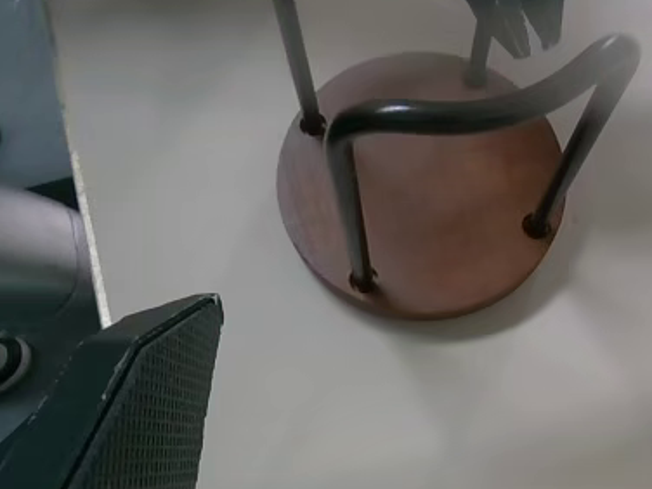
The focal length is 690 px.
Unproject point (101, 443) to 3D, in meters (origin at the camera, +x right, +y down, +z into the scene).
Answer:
(-0.021, 0.019, 0.066)

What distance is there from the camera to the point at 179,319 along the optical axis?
9.1cm

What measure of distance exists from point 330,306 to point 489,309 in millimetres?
58

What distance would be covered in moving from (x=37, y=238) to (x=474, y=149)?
311mm

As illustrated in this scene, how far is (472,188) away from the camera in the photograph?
255 millimetres

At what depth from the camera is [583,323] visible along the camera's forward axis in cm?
24.0

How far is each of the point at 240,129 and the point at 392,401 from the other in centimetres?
12.7

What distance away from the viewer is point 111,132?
0.948ft

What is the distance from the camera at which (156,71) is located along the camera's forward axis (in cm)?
29.9

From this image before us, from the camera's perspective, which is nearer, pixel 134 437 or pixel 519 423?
pixel 134 437

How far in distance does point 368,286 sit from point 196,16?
15.4 centimetres

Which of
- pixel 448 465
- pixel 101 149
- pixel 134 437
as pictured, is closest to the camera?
pixel 134 437

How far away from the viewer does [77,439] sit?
0.065 metres

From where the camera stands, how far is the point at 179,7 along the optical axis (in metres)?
0.313

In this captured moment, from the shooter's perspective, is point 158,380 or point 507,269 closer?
point 158,380

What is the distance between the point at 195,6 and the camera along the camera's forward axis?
312 millimetres

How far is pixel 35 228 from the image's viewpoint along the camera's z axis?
45.6cm

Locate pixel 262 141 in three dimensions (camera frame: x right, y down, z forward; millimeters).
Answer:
(-25, -42, 282)

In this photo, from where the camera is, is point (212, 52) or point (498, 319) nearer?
point (498, 319)

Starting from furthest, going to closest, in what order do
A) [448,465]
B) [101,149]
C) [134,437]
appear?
[101,149] > [448,465] > [134,437]

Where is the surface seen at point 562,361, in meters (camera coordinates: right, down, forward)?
(0.084, 0.042, 0.235)

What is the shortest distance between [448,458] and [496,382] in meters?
0.031

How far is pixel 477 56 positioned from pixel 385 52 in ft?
0.142
